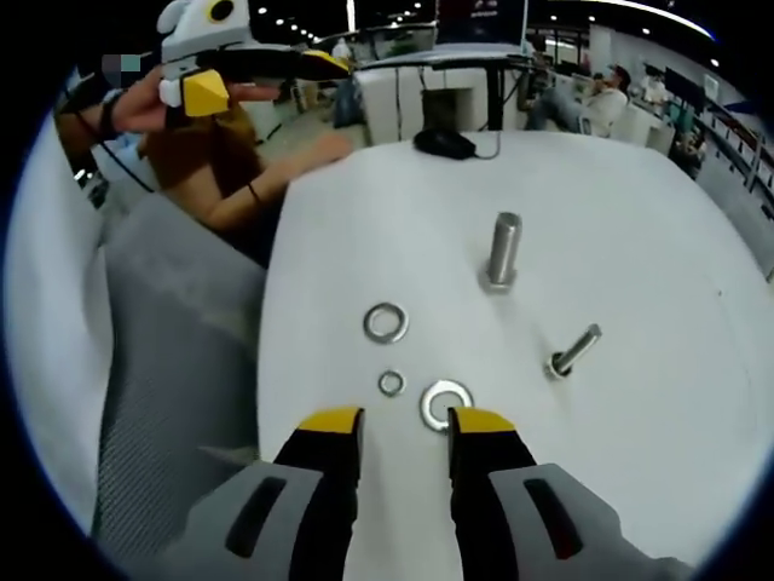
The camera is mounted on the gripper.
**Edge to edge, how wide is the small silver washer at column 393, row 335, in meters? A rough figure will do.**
0.04

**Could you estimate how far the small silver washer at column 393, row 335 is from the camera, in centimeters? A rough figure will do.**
19

